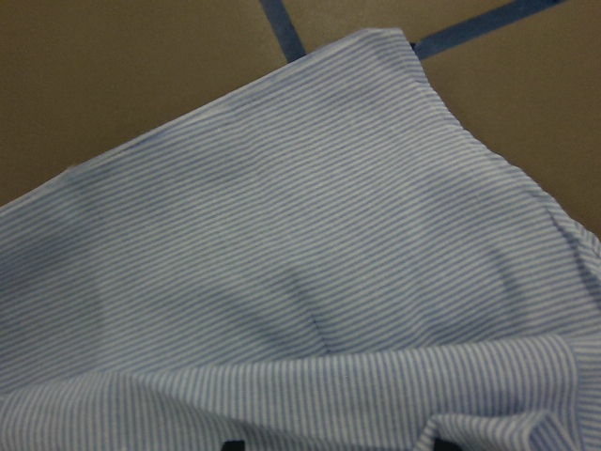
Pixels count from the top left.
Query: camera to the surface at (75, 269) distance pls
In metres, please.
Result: 0.19
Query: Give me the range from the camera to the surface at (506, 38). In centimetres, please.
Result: 20
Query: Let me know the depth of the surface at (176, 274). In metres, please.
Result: 0.18
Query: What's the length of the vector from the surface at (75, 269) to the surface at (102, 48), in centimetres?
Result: 10
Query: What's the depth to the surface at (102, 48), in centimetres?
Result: 21
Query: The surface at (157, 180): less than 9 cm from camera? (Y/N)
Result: N
